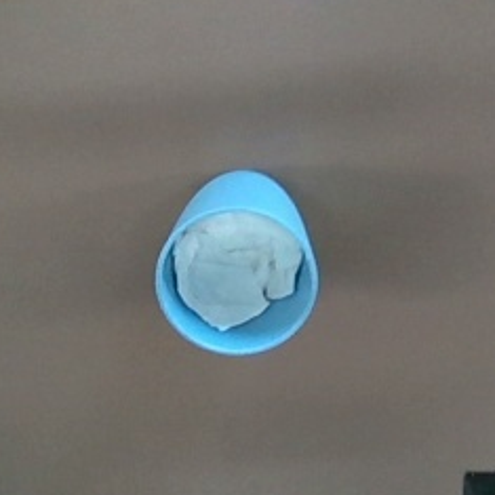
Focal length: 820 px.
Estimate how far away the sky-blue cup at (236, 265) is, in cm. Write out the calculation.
Actual size ≈ 8.2 cm
Edge pixels: (184, 213), (299, 327)
Size in the image = √((299 − 184)² + (327 − 213)²) = 162 px
Distance = focal length × actual size / size in the image = 820 × 8.2 / 162 = 41.5 cm
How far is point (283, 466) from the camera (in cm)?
55.7
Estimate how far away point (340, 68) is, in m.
0.473
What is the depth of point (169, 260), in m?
0.421
